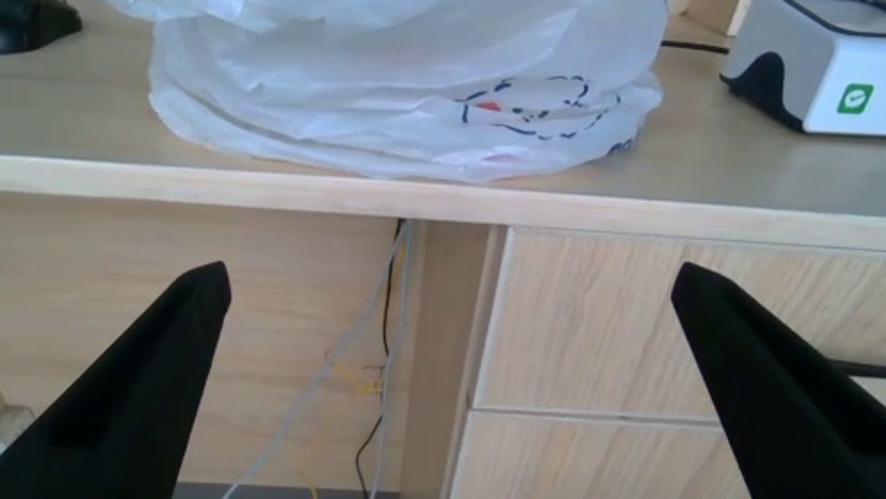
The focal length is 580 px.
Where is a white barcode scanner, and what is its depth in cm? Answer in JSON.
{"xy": [849, 63], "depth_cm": 33.2}
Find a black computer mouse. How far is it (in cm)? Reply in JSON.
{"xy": [18, 16], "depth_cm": 38.0}
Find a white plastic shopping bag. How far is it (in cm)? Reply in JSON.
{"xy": [398, 63], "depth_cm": 23.2}
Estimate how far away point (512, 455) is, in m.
0.387
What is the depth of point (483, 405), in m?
0.364
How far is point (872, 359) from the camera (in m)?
0.339
